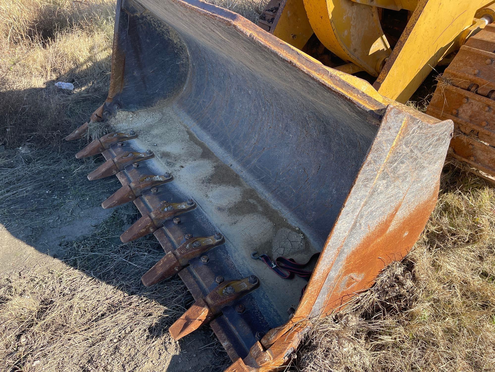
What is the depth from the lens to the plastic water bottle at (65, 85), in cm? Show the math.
Edges: (54, 84), (74, 87)
Physical span across the line of sight ≈ 25.3 cm
Span in the image = √((74 − 54)² + (87 − 84)²) = 20 px
Focal length ≈ 360 px
Distance = focal length × physical span / span in the image = 360 × 25.3 / 20 = 455.4 cm
